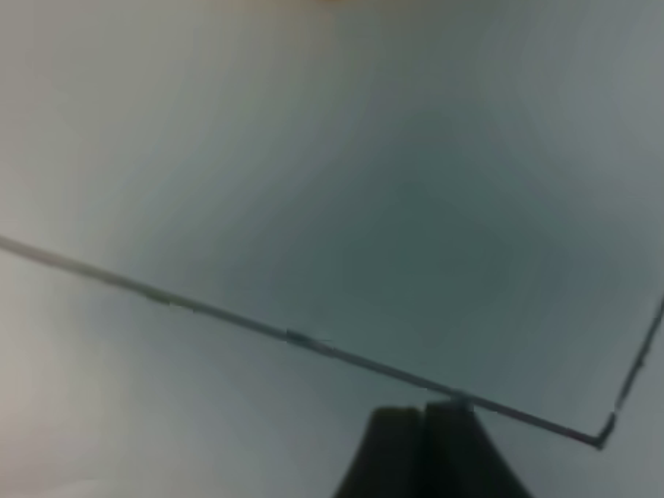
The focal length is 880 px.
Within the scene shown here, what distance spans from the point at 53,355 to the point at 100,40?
78 mm

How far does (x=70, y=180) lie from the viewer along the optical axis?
0.722ft

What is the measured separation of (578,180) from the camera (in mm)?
234

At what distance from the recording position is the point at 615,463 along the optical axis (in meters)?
0.240

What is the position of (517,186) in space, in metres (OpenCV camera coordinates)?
(0.049, -0.017, 0.232)

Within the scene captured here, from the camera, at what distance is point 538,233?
0.768 feet

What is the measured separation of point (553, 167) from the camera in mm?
233

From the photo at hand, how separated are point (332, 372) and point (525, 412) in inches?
2.11

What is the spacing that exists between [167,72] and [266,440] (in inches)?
3.80

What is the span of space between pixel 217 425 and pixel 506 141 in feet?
0.346

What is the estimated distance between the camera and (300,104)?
0.741 feet

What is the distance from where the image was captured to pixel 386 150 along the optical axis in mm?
228

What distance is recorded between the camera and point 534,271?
235 mm

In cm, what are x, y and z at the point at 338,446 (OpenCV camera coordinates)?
(0.2, 5.1, 23.1)

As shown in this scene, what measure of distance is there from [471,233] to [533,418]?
0.053m

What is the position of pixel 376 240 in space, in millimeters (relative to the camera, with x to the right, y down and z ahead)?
(12, -2, 230)

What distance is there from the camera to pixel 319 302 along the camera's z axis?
229mm
